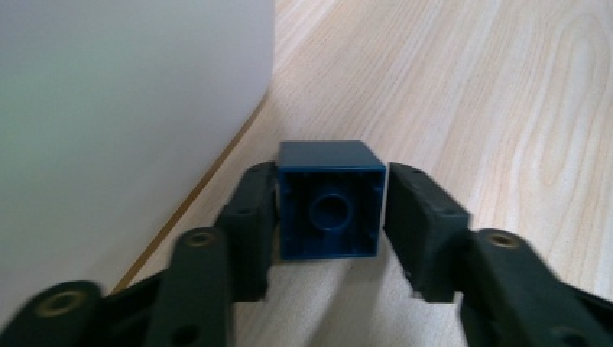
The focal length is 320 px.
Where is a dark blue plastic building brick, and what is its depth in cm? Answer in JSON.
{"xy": [330, 169], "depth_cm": 8.3}
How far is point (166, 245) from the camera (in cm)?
10.9
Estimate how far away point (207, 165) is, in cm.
10.3
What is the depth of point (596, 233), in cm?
11.9
